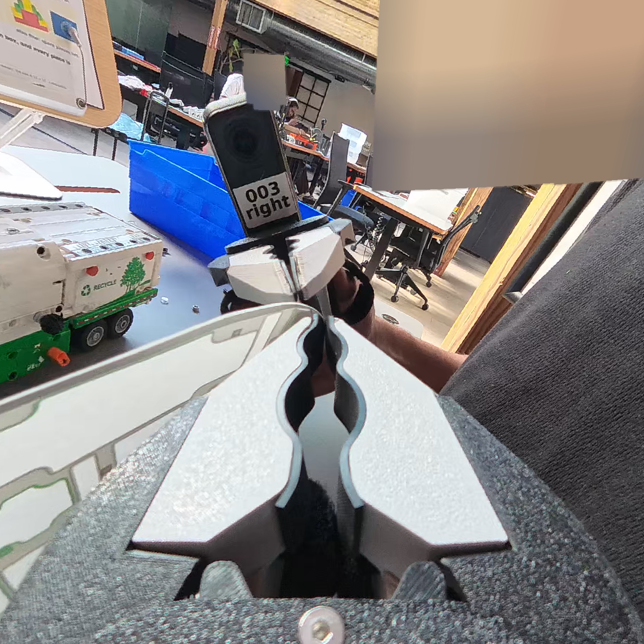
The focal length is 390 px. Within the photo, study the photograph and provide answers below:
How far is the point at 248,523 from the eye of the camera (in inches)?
2.50

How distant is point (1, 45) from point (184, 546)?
612 millimetres

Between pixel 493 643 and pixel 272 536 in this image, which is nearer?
pixel 493 643

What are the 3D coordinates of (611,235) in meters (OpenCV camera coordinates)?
(0.170, -0.049, 0.232)

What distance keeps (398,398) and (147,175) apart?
0.626 metres

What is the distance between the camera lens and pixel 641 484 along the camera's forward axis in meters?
0.146

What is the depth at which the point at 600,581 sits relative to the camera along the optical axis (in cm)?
5.4

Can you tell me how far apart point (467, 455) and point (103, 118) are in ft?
2.152

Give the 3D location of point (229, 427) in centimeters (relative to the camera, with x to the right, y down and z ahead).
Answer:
(-2.1, 2.4, 8.6)

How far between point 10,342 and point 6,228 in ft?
0.226

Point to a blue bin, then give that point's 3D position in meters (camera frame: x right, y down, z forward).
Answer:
(176, 192), at (-0.214, -0.185, 0.598)

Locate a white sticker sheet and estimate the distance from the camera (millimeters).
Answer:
[66, 427], 99 millimeters

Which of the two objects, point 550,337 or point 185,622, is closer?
point 185,622

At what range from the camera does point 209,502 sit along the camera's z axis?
67 mm

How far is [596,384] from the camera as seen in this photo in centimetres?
18.1

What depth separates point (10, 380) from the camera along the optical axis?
265 mm

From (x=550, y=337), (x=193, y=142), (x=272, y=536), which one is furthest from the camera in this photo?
(x=193, y=142)

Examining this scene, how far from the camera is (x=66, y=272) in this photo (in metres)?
0.262

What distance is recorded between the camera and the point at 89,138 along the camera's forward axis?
419.9cm
